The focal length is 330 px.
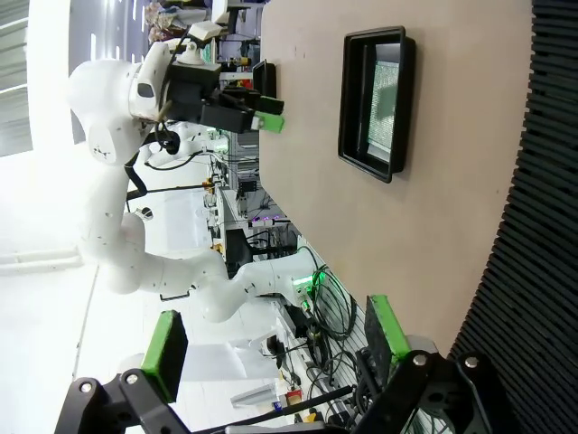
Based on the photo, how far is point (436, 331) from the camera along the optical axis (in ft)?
1.177

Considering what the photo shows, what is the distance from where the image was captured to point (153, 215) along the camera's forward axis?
272.4 centimetres

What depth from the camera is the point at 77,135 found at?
11.487 ft

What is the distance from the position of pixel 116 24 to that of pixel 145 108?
636.4 cm

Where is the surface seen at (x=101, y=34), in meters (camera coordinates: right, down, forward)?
(-3.036, -3.060, 3.996)

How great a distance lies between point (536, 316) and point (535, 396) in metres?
0.074

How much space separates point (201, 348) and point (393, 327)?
148.7 cm

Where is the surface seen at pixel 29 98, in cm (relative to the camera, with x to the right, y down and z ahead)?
(-323.8, -157.7, 289.5)

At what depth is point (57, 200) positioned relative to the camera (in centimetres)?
356.7

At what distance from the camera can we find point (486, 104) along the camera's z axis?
10.05 inches

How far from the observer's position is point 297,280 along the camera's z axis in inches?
40.91

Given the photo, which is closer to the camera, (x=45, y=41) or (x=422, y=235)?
(x=422, y=235)

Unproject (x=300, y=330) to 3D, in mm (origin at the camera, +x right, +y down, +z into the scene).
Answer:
(36, 392, 1182)

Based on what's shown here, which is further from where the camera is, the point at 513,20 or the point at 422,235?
the point at 422,235

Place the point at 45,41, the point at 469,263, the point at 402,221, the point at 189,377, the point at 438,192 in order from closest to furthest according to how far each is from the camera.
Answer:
the point at 469,263
the point at 438,192
the point at 402,221
the point at 189,377
the point at 45,41

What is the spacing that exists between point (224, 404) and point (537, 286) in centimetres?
298.4

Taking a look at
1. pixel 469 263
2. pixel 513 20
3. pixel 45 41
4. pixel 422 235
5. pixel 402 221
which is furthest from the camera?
pixel 45 41

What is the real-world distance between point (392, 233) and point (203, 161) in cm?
283.9

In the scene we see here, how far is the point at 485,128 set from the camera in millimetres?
262

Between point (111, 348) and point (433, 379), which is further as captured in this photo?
point (111, 348)

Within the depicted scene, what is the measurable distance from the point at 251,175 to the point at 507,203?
258.8cm

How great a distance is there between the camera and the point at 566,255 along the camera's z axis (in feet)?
0.585

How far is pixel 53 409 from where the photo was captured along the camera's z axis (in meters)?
2.102
